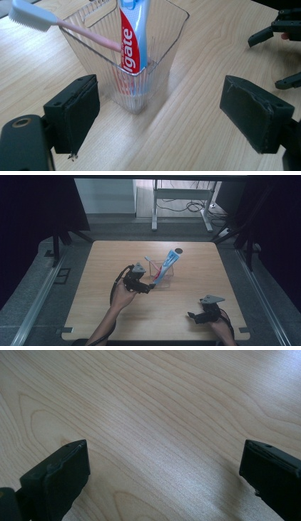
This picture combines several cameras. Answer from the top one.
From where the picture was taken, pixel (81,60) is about 17.1cm away.
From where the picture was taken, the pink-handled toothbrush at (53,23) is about 12.8cm away.
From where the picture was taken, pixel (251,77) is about 26.7cm away.
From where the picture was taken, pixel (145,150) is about 19.6cm away.
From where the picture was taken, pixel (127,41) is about 17.1cm away.
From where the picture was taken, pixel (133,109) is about 20.9cm away.
